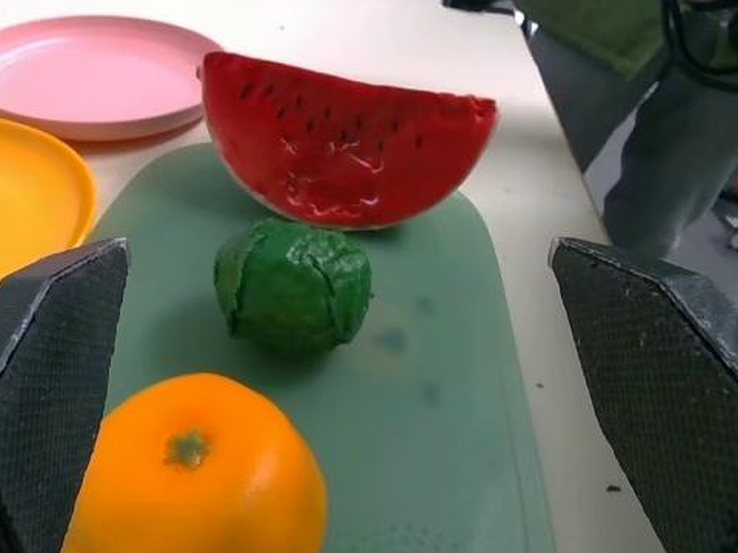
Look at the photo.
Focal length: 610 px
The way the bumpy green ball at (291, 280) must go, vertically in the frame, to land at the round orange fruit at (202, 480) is down.
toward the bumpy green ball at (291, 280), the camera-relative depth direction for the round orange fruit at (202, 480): farther
